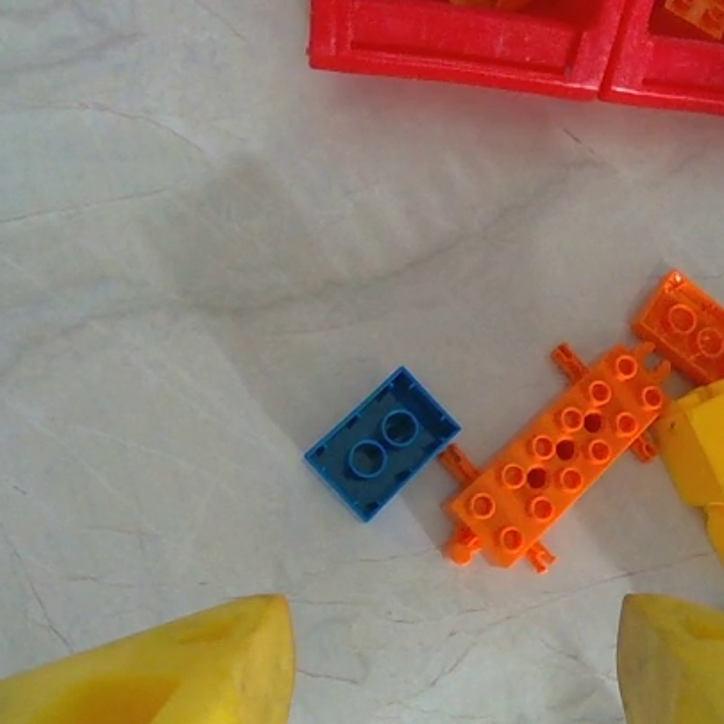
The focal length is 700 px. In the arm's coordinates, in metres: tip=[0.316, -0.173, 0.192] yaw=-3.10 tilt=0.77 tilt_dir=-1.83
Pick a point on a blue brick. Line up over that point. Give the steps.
Blue brick: at (397, 429)
Spot straight below the gripper: (322, 590)
Gap right in the picture: about 0.023 m
Gap up in the picture: about 0.056 m
Picture right, in the arm's axes = (cos(yaw), sin(yaw)) = (cos(-3.10), sin(-3.10)) = (-0.999, -0.042)
Picture up, in the arm's axes = (-sin(yaw), cos(yaw)) = (0.042, -0.999)
Move = gap right * picture right + gap up * picture up = 0.023 * (-0.999, -0.042) + 0.056 * (0.042, -0.999) = (-0.021, -0.057) m
New position = tip + move = (0.316, -0.173) + (-0.021, -0.057) = (0.295, -0.230) m
Length of the move = sqrt((-0.021)^2 + (-0.057)^2) = 0.061 m
Lined up already (within 0.02 m)? 0.061 >= 0.02, so no
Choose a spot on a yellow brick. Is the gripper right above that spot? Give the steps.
Yellow brick: at (715, 438)
Spot straight below the gripper: (322, 590)
Gap right in the picture: about 0.143 m
Gap up in the picture: about 0.054 m
Picture right, in the arm's axes = (cos(yaw), sin(yaw)) = (cos(-3.10), sin(-3.10)) = (-0.999, -0.042)
Picture up, in the arm's axes = (-sin(yaw), cos(yaw)) = (0.042, -0.999)
Move = gap right * picture right + gap up * picture up = 0.143 * (-0.999, -0.042) + 0.054 * (0.042, -0.999) = (-0.141, -0.060) m
New position = tip + move = (0.316, -0.173) + (-0.141, -0.060) = (0.175, -0.233) m
Length of the move = sqrt((-0.141)^2 + (-0.060)^2) = 0.153 m
Lined up (within 0.02 m)? 0.153 >= 0.02, so no
